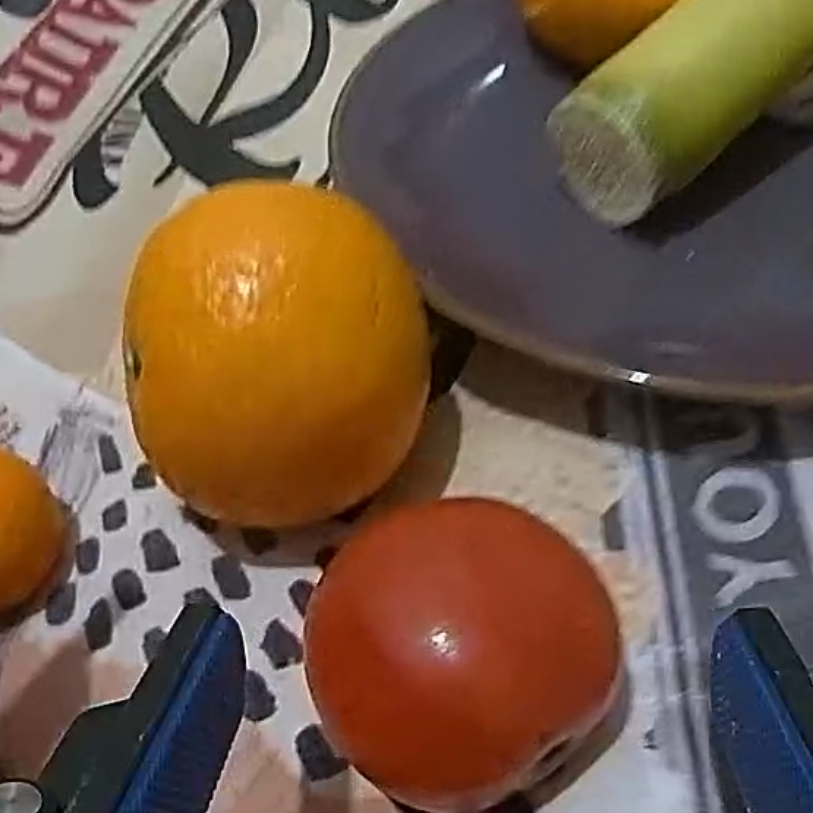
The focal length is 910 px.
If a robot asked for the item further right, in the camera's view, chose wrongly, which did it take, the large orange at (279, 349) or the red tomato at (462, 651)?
The large orange.
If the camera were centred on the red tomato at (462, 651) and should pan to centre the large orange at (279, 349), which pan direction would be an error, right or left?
Right.
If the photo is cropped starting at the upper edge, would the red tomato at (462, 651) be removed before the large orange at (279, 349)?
No.
